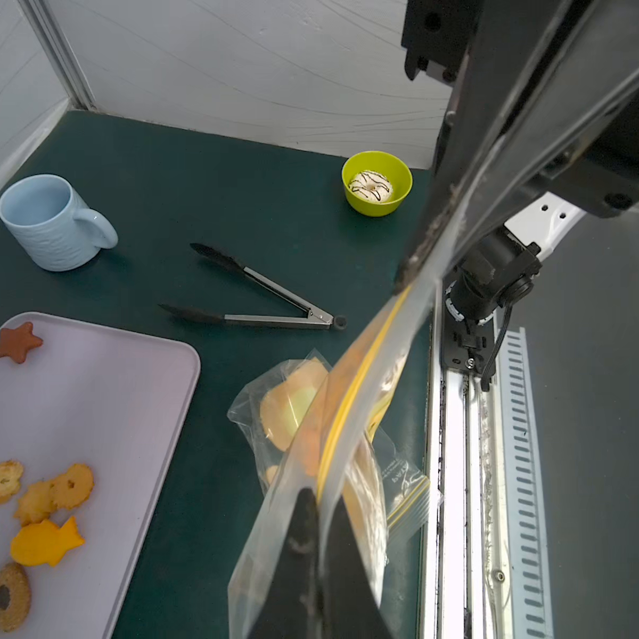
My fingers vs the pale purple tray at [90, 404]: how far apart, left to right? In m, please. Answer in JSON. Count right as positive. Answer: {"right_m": -0.272}
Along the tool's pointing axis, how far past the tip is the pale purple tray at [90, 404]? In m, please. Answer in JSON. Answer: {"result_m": 0.273}
